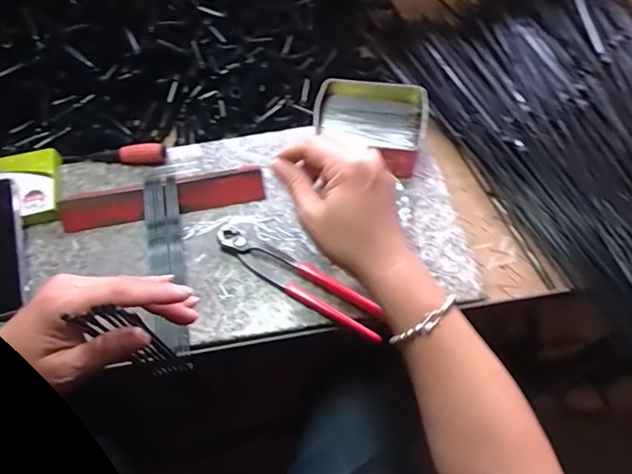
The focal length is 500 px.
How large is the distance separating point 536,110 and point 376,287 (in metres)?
0.406

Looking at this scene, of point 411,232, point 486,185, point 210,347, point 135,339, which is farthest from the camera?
point 486,185

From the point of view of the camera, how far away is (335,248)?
353 mm

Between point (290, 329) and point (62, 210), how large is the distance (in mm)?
295

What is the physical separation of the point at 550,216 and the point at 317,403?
0.358m

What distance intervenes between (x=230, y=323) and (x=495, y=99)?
428 mm

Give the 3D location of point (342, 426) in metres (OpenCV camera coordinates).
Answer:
(0.030, 0.223, 0.588)

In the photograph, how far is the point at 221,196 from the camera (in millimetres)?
570

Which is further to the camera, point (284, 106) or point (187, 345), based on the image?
point (284, 106)

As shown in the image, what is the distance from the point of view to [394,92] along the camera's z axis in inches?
23.91

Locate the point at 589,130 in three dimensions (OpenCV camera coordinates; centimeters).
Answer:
(32.0, -12.5, 60.4)

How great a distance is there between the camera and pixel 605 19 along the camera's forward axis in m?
0.670

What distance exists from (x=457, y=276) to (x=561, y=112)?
259mm

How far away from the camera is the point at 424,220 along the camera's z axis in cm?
56.2

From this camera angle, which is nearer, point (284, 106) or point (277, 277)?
point (277, 277)

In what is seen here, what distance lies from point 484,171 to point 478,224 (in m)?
0.076

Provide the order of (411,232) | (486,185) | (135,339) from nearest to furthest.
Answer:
1. (135,339)
2. (411,232)
3. (486,185)

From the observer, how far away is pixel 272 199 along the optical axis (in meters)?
0.579

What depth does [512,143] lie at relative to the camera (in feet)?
1.983

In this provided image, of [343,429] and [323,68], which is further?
[323,68]

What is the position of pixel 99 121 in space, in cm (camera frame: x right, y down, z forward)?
(-28.6, -15.3, 63.8)

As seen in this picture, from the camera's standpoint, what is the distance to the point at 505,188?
1.983 ft

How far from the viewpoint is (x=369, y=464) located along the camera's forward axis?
1.763 feet
